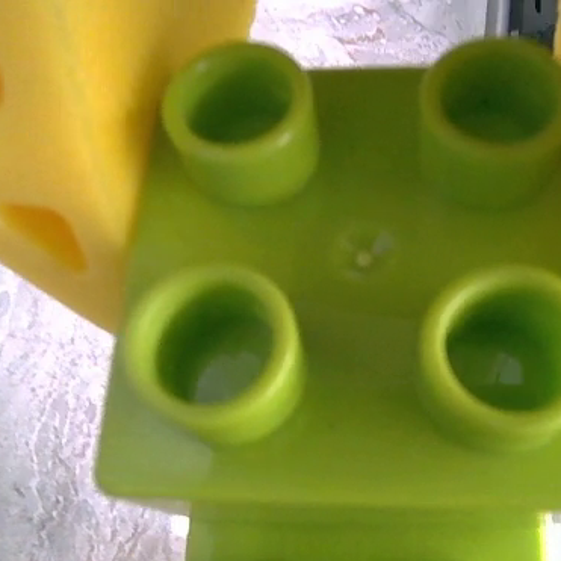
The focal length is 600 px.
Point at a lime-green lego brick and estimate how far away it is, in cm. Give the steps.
Position in the image: (362, 250)
Endpoints: (359, 70), (365, 505)
Size in pixels = √((365 − 359)² + (505 − 70)²) = 435 px
Real size ≈ 3.2 cm
Depth = focal length × real size / size in pixels = 600 × 3.2 / 435 = 4.4 cm
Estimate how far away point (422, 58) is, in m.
0.301
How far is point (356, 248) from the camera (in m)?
0.043
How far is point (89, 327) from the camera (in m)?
0.170
